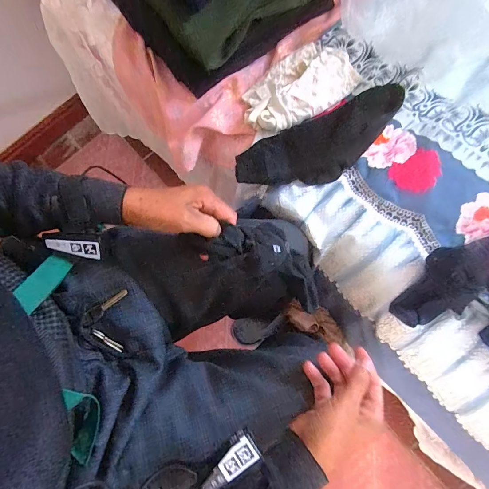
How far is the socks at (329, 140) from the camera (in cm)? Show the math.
Edge pixels: (236, 179), (403, 100)
Real size ≈ 29.7 cm
Size in the image = sqrt((403 - 236)^2 + (179 - 100)^2) = 185 px
Focal length ≈ 320 px
Depth = focal length * real size / size in the image = 320 * 29.7 / 185 = 51.4 cm
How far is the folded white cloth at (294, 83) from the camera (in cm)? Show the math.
Edge pixels: (245, 119), (349, 57)
Real size ≈ 19.8 cm
Size in the image = sqrt((349 - 245)^2 + (119 - 57)^2) = 121 px
Depth = focal length * real size / size in the image = 320 * 19.8 / 121 = 52.4 cm
